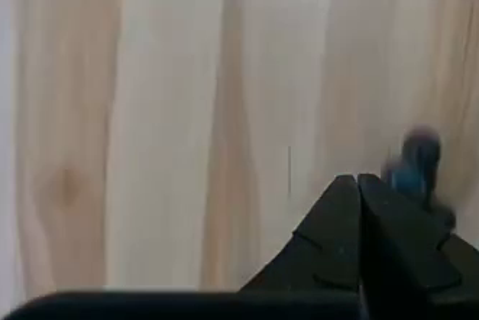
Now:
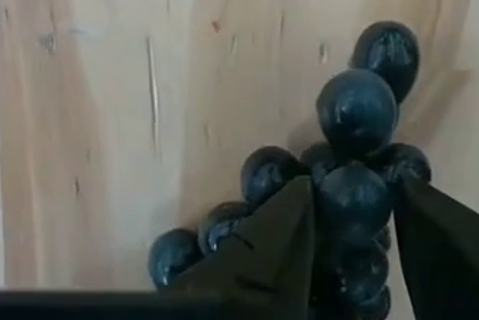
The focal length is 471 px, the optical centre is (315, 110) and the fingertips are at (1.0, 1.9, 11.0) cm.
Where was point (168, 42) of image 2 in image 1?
[300, 143]
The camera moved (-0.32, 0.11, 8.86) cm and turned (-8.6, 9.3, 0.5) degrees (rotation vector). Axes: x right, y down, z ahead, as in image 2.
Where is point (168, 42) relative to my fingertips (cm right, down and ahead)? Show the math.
In image 1: (300, 143)
Lens distortion: small
With the camera's turn undone = (300, 143) rotated by (8.6, -9.3, -0.5) degrees = (222, 72)
Disparity in x = 222 − 168 = 54 px
Pixels from centre = 222 − 315 = -93 px
Depth = (focal length × move right − pixels from centre × move ahead) / disparity = (471 × (-0.32) − (-93) × 8.86) / 54 = (-150.72 − (-823.98)) / 54 = 673.26 / 54 = 12.5 cm
Right of the camera = (x − centre x) × depth / focal length = (168 − 315) × 12.5 / 471 = -3.9 cm
Down from the camera = (y − centre y) × depth / focal length = (42 − 110) × 12.5 / 471 = -1.8 cm
Offset = (right, down, depth) − fingertips = (-3.9, -1.8, 12.5) − (1.0, 1.9, 11.0) = (-4.9, -3.7, 1.5) cm
Would the fingertips close on that exact spot? no
